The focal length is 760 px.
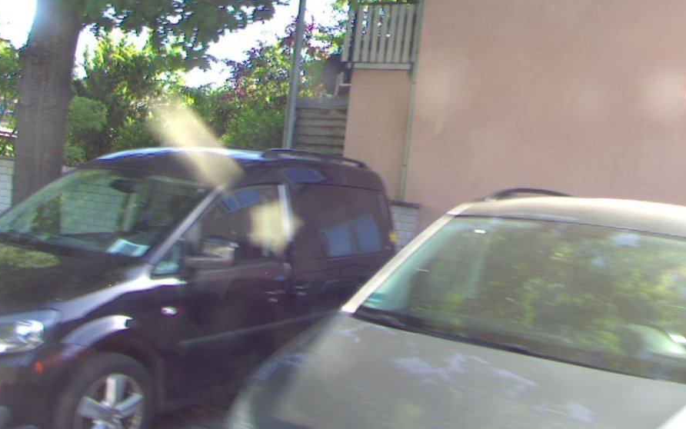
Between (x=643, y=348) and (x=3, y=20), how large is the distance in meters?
19.5

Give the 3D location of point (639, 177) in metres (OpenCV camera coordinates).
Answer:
(4.21, -0.50, 10.69)

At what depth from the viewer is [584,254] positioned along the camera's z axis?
3.27 metres

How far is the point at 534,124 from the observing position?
37.8 feet

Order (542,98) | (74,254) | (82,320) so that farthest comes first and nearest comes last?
(542,98), (74,254), (82,320)

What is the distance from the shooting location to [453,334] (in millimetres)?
3056

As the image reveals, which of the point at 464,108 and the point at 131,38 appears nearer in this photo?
the point at 131,38

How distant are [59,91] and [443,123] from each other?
6255 mm

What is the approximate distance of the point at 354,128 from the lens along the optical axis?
44.1ft

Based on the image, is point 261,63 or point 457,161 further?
point 261,63

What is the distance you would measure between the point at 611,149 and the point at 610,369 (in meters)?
8.94

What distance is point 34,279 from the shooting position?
4.07 m

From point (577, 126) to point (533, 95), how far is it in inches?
33.4

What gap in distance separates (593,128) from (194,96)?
22283 mm

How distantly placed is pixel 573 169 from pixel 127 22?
6.63m

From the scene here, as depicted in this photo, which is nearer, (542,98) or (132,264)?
(132,264)

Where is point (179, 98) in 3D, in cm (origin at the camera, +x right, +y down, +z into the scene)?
(-619, -422, 2901)

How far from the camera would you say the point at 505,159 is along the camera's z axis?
38.5 ft

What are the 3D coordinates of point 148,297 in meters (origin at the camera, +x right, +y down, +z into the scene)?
(-1.07, 0.44, 4.19)

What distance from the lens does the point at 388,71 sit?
43.0 feet

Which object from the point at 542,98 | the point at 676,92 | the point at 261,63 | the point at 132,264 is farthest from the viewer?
the point at 261,63

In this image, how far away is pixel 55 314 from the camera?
3776 millimetres

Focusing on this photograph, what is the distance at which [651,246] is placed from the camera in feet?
10.8
